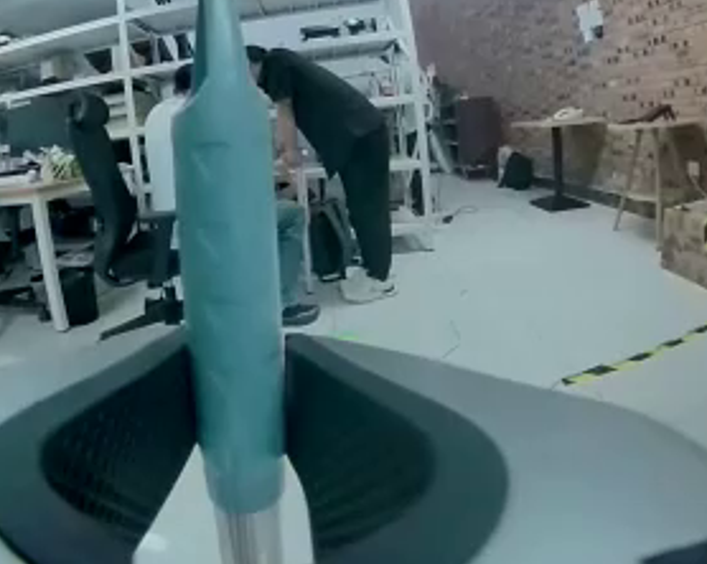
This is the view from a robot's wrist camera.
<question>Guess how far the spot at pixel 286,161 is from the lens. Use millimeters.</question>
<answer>1818</answer>
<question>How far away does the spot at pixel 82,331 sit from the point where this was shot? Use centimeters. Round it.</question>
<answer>164</answer>
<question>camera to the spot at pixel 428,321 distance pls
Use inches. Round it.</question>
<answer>72</answer>
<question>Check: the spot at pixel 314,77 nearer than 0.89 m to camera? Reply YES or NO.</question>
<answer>NO</answer>
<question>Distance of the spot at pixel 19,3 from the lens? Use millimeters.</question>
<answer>1954</answer>
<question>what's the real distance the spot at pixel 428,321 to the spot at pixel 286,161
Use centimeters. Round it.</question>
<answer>100</answer>
